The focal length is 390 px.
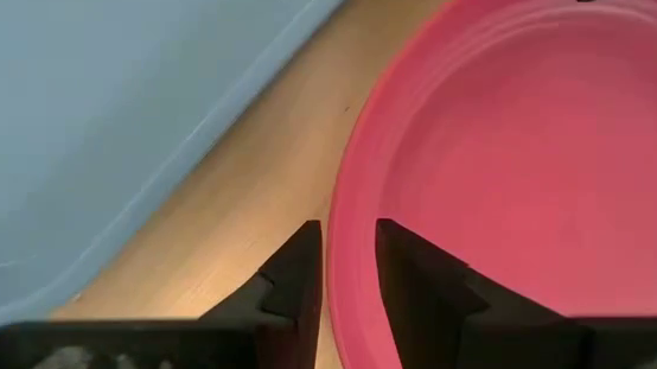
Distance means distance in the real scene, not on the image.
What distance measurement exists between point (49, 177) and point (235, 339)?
161mm

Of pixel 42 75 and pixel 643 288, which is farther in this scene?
pixel 643 288

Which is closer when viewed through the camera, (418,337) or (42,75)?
(418,337)

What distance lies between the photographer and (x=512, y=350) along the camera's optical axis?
5.0cm

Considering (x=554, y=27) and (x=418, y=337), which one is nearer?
(x=418, y=337)

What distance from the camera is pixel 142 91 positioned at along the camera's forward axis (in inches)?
6.25

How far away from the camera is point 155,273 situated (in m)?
0.165

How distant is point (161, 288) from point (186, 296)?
0.011 metres

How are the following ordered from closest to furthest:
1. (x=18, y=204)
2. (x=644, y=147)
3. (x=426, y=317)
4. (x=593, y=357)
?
(x=593, y=357) < (x=426, y=317) < (x=18, y=204) < (x=644, y=147)

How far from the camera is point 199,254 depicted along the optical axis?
0.551 ft

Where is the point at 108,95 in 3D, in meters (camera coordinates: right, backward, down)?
(-0.092, -0.156, -0.037)

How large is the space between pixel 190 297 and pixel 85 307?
0.145ft

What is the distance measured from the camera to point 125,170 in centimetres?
15.8

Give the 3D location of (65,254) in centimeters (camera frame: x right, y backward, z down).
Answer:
(-10.1, -14.3, 2.7)

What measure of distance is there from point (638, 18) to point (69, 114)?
0.773ft

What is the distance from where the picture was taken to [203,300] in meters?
0.169

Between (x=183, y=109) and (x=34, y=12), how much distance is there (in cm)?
7.0

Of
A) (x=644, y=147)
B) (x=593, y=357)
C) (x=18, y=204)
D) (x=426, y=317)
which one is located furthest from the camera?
(x=644, y=147)

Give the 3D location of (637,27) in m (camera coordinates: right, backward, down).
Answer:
(0.125, -0.160, -0.064)

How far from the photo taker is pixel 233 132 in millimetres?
169

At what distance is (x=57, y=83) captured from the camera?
15.2 centimetres

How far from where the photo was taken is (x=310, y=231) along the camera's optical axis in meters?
0.100

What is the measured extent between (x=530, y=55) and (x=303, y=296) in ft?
0.466
